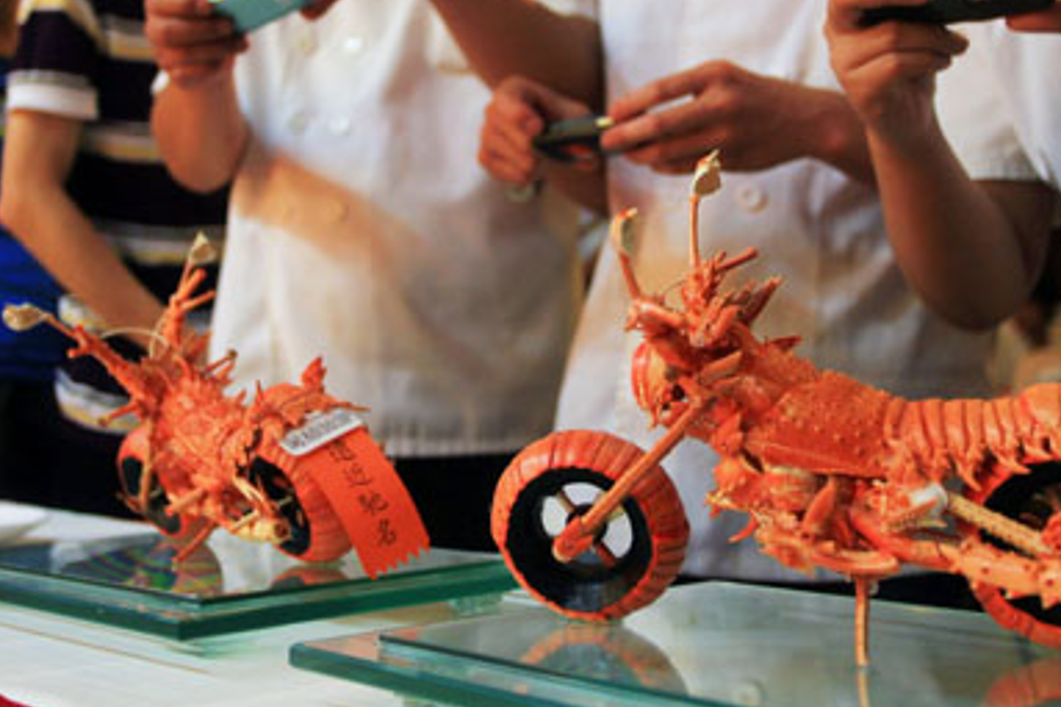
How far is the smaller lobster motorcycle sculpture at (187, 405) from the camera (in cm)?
106.4
